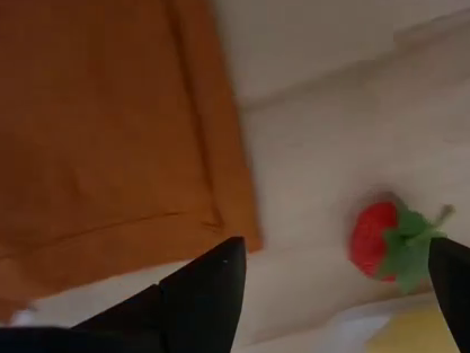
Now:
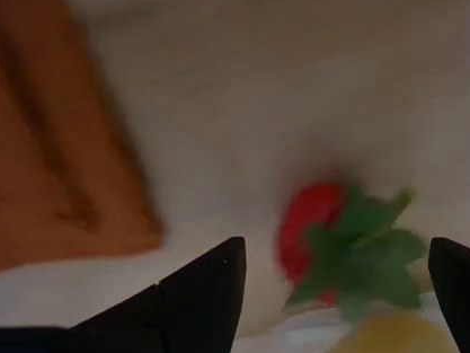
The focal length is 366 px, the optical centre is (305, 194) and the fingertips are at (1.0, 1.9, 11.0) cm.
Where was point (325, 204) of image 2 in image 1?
[384, 217]
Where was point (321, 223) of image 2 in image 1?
[383, 227]
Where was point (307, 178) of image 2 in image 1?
[371, 200]
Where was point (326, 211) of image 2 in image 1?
[385, 221]
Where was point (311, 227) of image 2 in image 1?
[375, 229]
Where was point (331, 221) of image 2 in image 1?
[390, 225]
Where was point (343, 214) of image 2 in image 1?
[398, 221]
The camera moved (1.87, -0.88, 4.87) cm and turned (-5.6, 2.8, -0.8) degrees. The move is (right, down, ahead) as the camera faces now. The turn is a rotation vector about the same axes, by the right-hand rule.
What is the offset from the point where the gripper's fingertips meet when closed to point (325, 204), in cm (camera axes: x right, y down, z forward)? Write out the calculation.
Match in image 1: (384, 217)
Lens distortion: small
Without the rotation = (384, 217) rotated by (5.6, -2.8, 0.8) degrees = (365, 182)
Shift in x = 365 − 325 = 40 px
Pixels from centre = 365 − 305 = 60 px
Depth = (focal length × move right − pixels from centre × move ahead) ÷ shift = (366 × 1.87 − 60 × 4.87) ÷ 40 = (684.42 − 292.2) ÷ 40 = 392.22 ÷ 40 = 9.8 cm
Right of the camera = (x − centre x) × depth ÷ focal length = (325 − 305) × 9.8 ÷ 366 = 0.5 cm
Down from the camera = (y − centre y) × depth ÷ focal length = (204 − 194) × 9.8 ÷ 366 = 0.3 cm
From the fingertips = (right, down, depth) − fingertips = (0.5, 0.3, 9.8) − (1.0, 1.9, 11.0) = (-0.5, -1.6, -1.2) cm
Between the fingers? no
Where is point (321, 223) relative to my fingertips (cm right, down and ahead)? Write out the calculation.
Match in image 1: (383, 227)
Lens distortion: small
Without the rotation = (383, 227) rotated by (5.6, -2.8, 0.8) degrees = (364, 192)
Shift in x = 364 − 321 = 43 px
Pixels from centre = 364 − 305 = 59 px
Depth = (focal length × move right − pixels from centre × move ahead) ÷ shift = (366 × 1.87 − 59 × 4.87) ÷ 43 = (684.42 − 287.33) ÷ 43 = 397.09 ÷ 43 = 9.2 cm
Right of the camera = (x − centre x) × depth ÷ focal length = (321 − 305) × 9.2 ÷ 366 = 0.4 cm
Down from the camera = (y − centre y) × depth ÷ focal length = (223 − 194) × 9.2 ÷ 366 = 0.7 cm
From the fingertips = (right, down, depth) − fingertips = (0.4, 0.7, 9.2) − (1.0, 1.9, 11.0) = (-0.6, -1.2, -1.8) cm
Between the fingers? maybe
